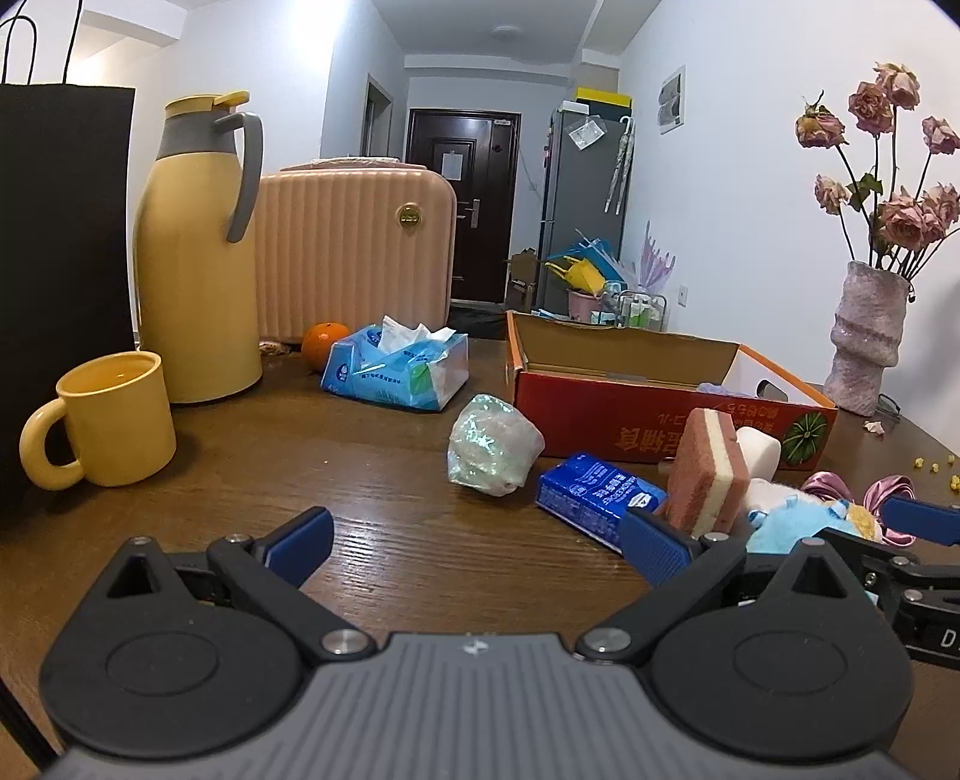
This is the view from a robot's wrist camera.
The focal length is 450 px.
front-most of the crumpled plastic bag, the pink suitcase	The crumpled plastic bag
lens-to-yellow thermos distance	34.2 centimeters
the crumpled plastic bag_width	6.0 centimeters
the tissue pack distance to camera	42.7 centimeters
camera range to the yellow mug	24.1 centimeters
